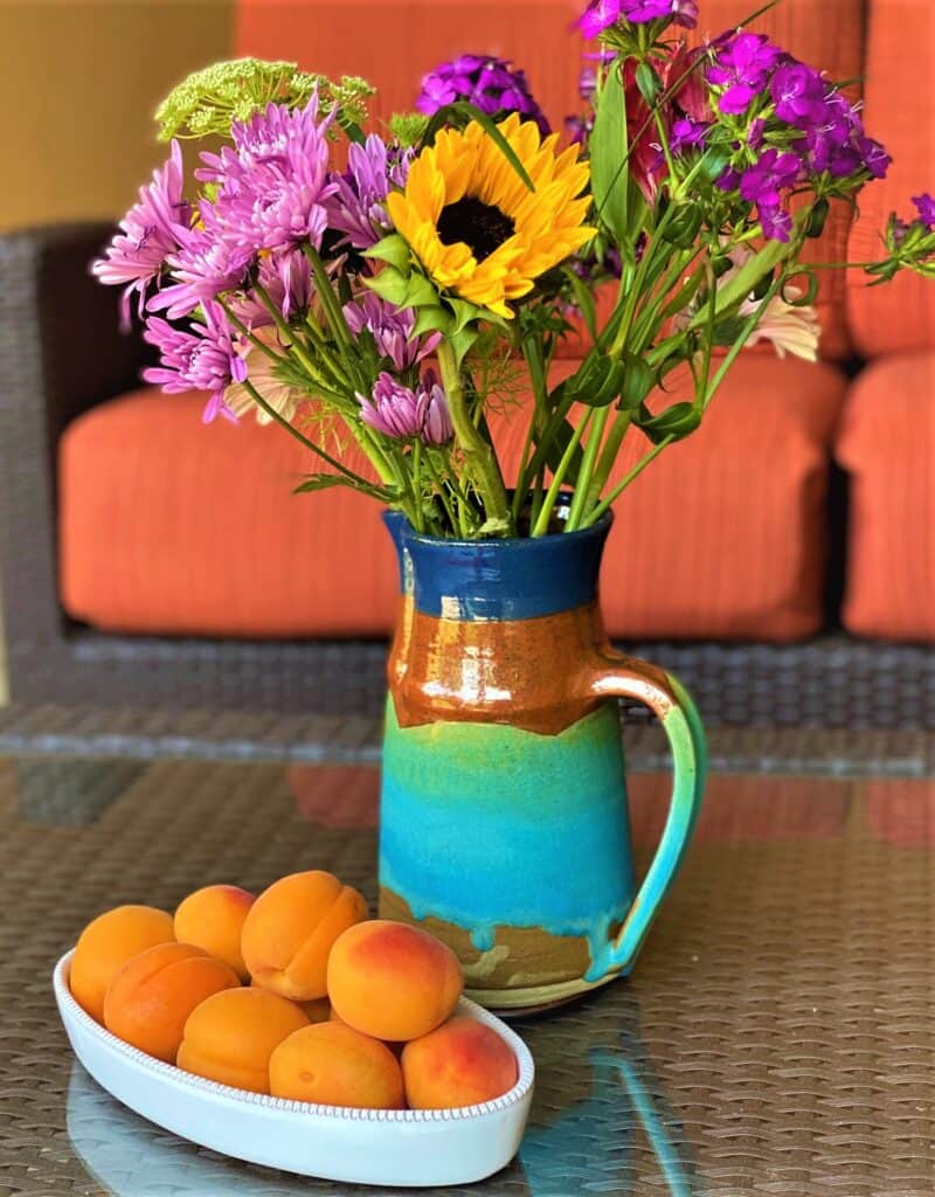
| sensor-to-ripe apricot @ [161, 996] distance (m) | 1.0 |
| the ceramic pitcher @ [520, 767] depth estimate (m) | 1.0 |
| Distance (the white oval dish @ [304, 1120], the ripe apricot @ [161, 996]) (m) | 0.1 |
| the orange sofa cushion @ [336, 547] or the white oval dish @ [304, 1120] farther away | orange sofa cushion |
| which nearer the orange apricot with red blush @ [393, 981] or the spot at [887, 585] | orange apricot with red blush @ [393, 981] |
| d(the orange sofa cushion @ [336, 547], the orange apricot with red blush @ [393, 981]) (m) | 1.1 |
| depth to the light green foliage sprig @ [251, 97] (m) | 1.0 |
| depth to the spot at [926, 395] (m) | 2.0 |
